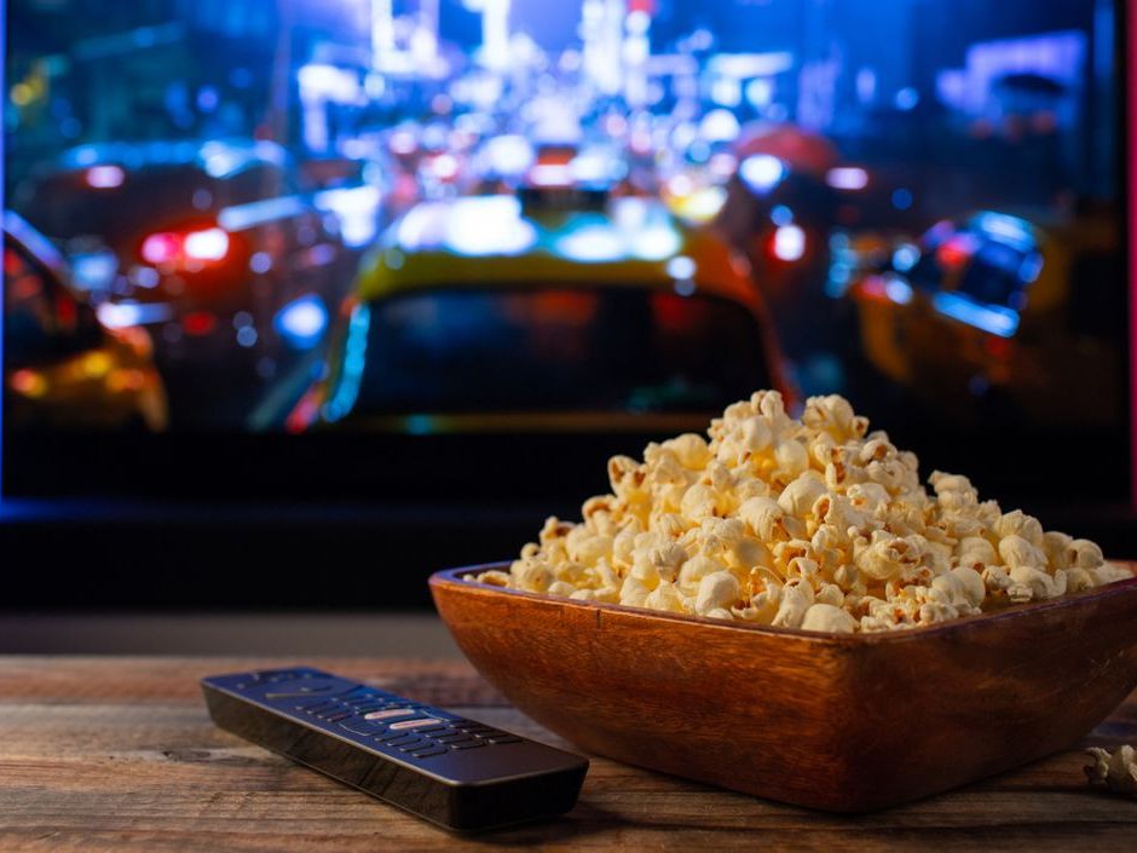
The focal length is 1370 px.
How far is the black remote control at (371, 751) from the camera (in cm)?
61.0
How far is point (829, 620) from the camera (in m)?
0.552
